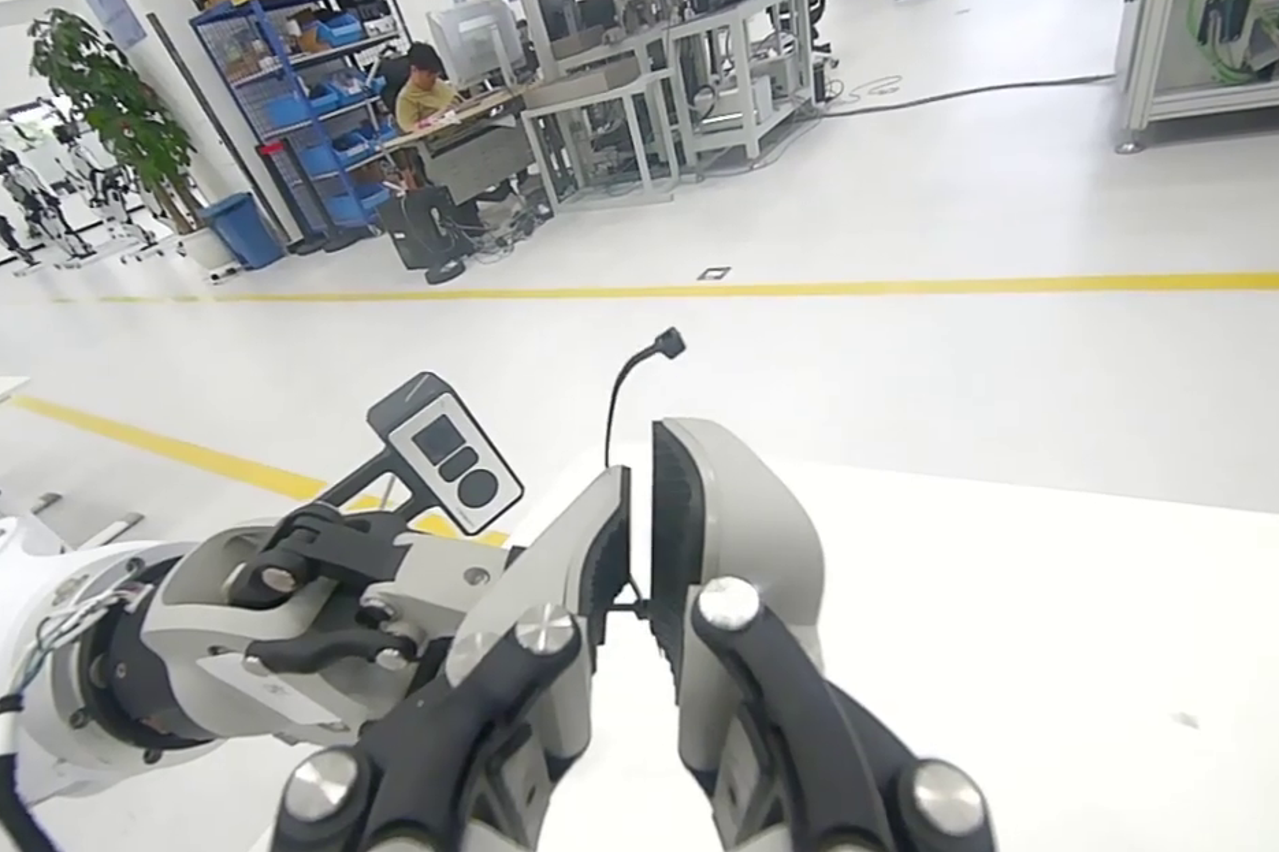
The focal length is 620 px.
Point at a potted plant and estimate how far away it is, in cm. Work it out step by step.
Pixel: (77, 58)
Edge pixels: (100, 138), (153, 90)
Span in pixels = sqrt((153 - 100)**2 + (138 - 90)**2) = 72 px
True span ~ 50.9 cm
Depth = focal length * true span / span in pixels = 620 * 50.9 / 72 = 438.3 cm
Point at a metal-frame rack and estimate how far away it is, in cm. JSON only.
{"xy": [320, 123], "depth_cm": 450.6}
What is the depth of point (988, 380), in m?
1.65
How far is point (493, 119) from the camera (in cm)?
393.1
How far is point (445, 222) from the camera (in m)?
3.73
